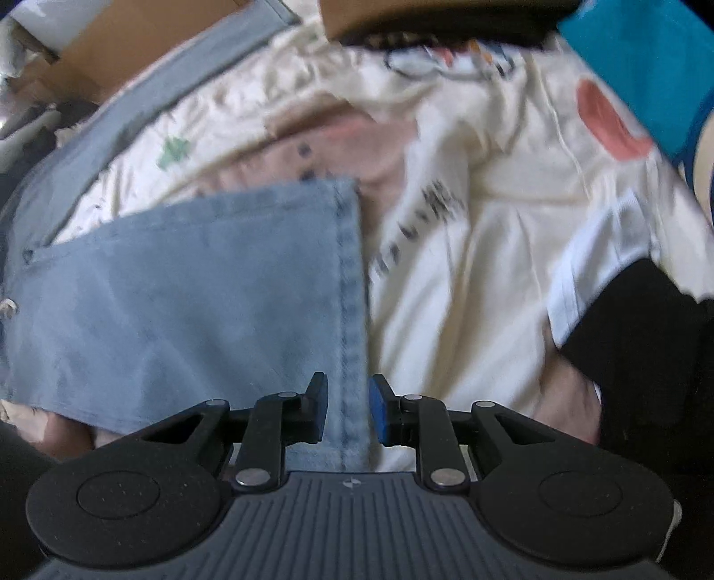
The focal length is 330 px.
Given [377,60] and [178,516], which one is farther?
[377,60]

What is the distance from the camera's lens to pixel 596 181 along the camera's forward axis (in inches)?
7.30

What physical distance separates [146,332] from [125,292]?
5.9 cm

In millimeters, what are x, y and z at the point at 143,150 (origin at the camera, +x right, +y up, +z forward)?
(-295, 213, 366)

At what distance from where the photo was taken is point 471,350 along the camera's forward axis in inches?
7.49

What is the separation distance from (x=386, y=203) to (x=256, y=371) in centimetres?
14.6

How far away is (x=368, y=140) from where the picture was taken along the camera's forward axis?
233mm

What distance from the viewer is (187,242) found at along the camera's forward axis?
261mm

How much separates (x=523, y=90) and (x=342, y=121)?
0.158m

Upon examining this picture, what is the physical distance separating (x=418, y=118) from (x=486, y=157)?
6.0 cm

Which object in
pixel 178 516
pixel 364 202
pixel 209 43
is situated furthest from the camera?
pixel 209 43

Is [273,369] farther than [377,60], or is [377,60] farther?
[377,60]

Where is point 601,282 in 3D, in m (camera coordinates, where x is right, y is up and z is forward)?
(0.148, 0.012, 0.158)

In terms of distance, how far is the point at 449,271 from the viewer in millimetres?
190

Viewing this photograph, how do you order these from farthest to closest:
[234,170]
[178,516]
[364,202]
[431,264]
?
[234,170]
[364,202]
[431,264]
[178,516]

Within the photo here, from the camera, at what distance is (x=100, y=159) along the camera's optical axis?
385 mm

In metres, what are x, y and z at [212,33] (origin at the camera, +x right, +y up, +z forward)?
(-0.254, 0.488, 0.415)

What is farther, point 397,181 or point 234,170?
point 234,170

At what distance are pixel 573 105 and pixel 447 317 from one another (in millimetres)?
221

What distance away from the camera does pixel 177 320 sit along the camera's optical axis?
248 millimetres

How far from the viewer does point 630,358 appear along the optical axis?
0.137 m

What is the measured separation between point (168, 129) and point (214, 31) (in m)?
0.261

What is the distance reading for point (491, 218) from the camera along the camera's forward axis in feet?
0.656
